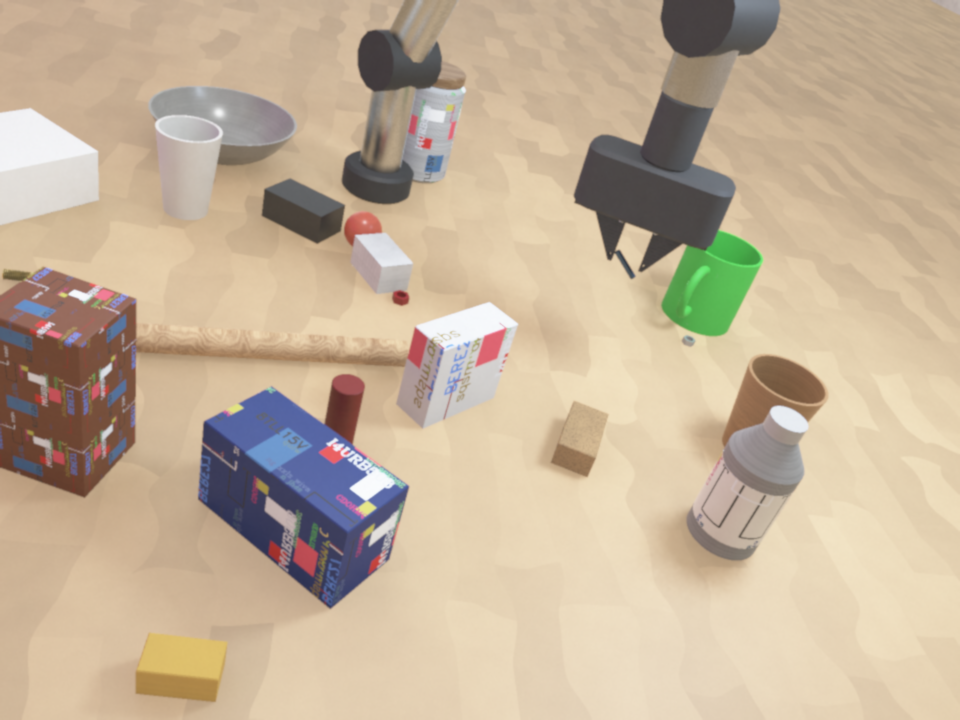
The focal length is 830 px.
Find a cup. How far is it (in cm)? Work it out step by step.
Position in the image: (187, 164)
Endpoints: (189, 116), (189, 219)
Apparent size = 219 - 116 = 103 px
Real size ≈ 10.9 cm
Distance = focal length × real size / apparent size = 830 × 10.9 / 103 = 87.8 cm
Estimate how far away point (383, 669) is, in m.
0.530
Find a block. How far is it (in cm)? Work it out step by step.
Position in the image: (303, 210)
Endpoints: (264, 191), (340, 229)
Apparent size = √((340 - 264)² + (229 - 191)²) = 85 px
Real size ≈ 9.2 cm
Distance = focal length × real size / apparent size = 830 × 9.2 / 85 = 89.8 cm
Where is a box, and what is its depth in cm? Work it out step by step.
Position in the image: (300, 493)
Endpoints: (212, 417), (386, 561)
Apparent size = √((386 - 212)² + (561 - 417)²) = 226 px
Real size ≈ 15.5 cm
Distance = focal length × real size / apparent size = 830 × 15.5 / 226 = 56.9 cm
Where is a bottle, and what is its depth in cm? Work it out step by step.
Position in the image: (749, 486)
Endpoints: (707, 550), (795, 412)
Apparent size = √((795 - 707)² + (550 - 412)²) = 164 px
Real size ≈ 13.6 cm
Distance = focal length × real size / apparent size = 830 × 13.6 / 164 = 68.8 cm
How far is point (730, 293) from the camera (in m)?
0.946
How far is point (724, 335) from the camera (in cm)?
99.2
